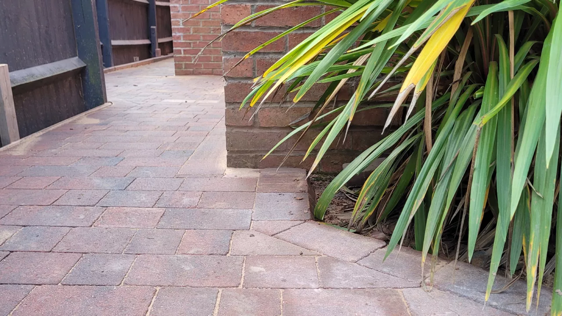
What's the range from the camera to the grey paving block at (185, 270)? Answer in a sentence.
The grey paving block at (185, 270) sits 142 centimetres from the camera.

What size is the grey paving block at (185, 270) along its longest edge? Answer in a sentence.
At full length, the grey paving block at (185, 270) measures close to 24 centimetres.

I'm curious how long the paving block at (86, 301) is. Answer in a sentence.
Tip to tip, the paving block at (86, 301) measures about 26 centimetres.

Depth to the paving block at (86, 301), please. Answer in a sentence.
Measured from the camera, the paving block at (86, 301) is 131 centimetres away.

